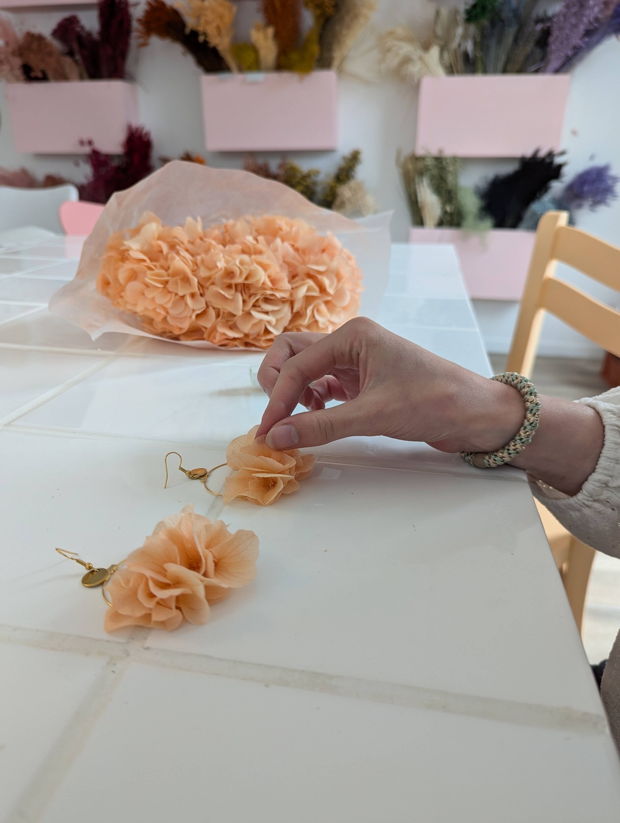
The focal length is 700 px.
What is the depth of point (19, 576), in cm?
30.7
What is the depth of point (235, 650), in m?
0.278
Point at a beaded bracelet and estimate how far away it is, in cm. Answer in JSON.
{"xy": [522, 431], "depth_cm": 39.3}
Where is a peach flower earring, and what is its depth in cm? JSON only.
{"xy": [175, 573], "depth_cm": 29.1}
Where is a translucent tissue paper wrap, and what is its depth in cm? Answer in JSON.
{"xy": [212, 207], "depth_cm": 64.7}
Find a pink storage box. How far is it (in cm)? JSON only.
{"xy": [491, 115], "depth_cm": 166.1}
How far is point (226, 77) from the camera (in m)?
1.700
